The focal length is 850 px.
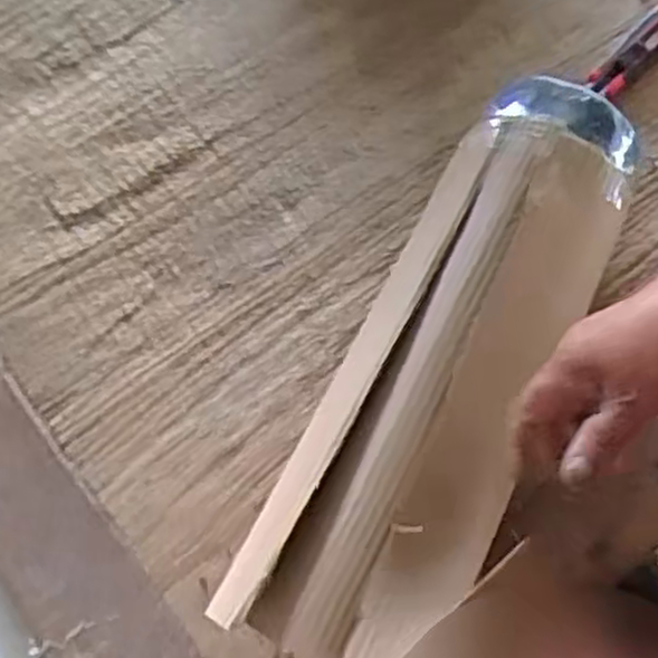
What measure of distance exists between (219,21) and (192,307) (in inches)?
10.82

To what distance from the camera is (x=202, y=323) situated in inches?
27.38

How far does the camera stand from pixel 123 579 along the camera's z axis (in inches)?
24.70

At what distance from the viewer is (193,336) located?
0.69 metres

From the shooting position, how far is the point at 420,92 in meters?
0.76

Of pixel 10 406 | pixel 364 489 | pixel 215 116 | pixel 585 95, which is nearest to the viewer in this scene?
pixel 364 489

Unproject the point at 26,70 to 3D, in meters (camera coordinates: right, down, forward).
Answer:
(-0.261, -0.225, 0.780)

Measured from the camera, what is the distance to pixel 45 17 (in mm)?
795

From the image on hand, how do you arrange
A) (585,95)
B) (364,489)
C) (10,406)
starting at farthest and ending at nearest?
1. (10,406)
2. (585,95)
3. (364,489)

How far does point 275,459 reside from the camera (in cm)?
65.0

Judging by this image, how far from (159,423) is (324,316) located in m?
0.15

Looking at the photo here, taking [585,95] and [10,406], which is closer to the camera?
[585,95]

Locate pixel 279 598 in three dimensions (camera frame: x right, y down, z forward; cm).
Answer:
(-2.9, 16.5, 52.2)

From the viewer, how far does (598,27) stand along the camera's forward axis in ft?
2.51

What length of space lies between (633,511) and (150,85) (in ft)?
1.78

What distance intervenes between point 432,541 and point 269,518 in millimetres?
105

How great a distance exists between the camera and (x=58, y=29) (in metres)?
0.79

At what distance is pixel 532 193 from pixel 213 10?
0.38m

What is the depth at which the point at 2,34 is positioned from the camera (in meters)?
0.79

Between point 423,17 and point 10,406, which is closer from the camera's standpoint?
point 10,406

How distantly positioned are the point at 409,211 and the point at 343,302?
9.7 centimetres

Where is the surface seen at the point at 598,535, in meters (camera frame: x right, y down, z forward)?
(0.196, 0.151, 0.599)

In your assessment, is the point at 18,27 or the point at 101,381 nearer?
the point at 101,381
